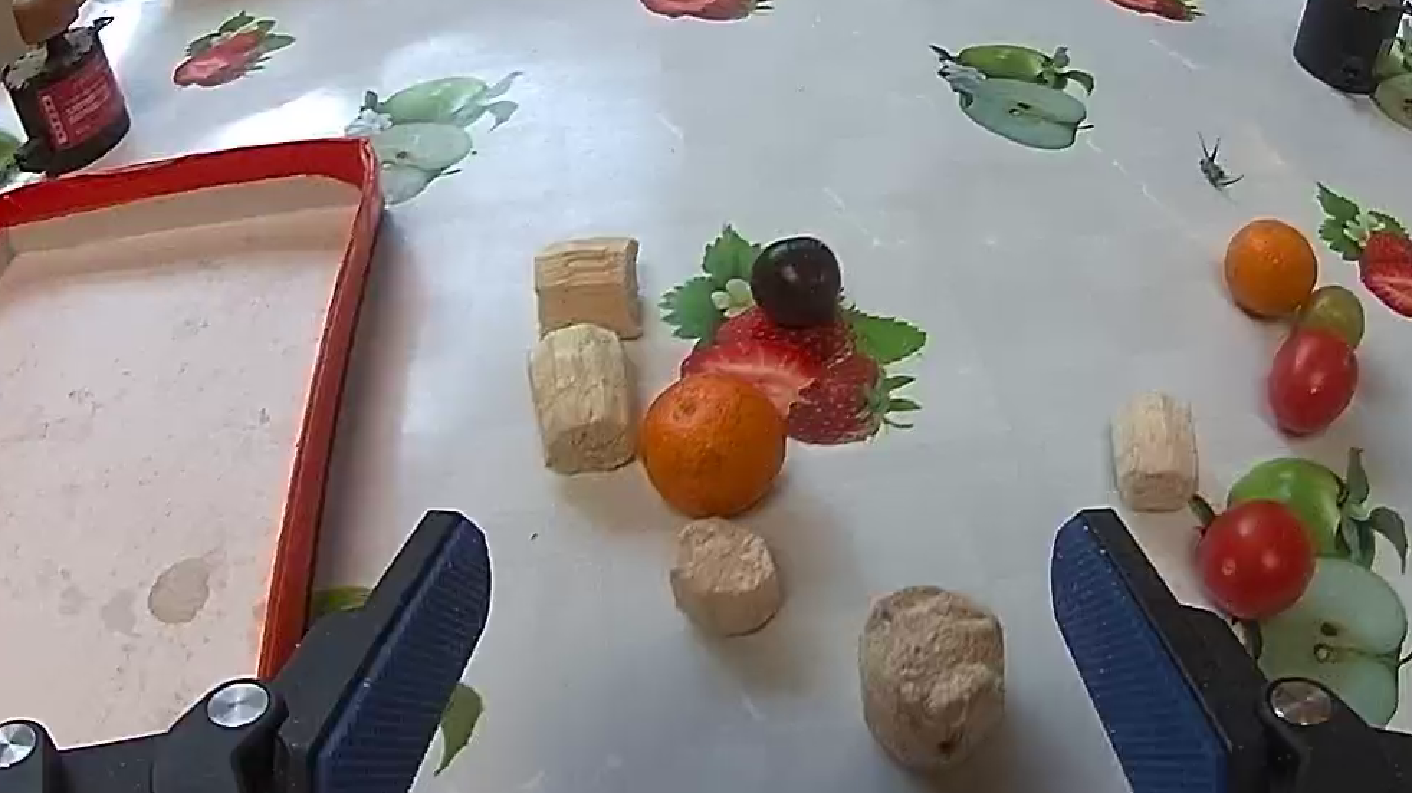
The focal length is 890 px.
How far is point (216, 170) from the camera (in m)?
0.217
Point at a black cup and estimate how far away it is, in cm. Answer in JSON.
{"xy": [1352, 15], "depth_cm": 35.5}
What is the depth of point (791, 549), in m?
0.171
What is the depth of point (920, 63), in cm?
32.4
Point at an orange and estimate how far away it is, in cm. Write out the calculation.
Pixel: (712, 443)
Opposite edges: (640, 445), (784, 445)
Size in the image = 784 - 640 = 144 px
Physical size ~ 2.9 cm
Depth = focal length * physical size / size in the image = 890 * 2.9 / 144 = 17.9 cm
